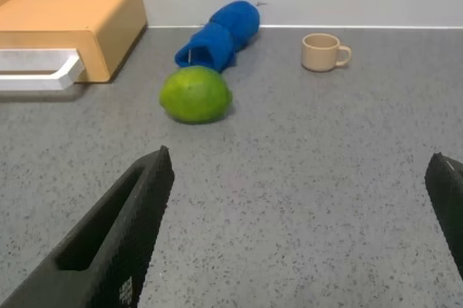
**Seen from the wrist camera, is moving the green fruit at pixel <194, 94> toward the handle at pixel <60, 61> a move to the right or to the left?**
Left

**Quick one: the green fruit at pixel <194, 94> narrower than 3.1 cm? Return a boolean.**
False

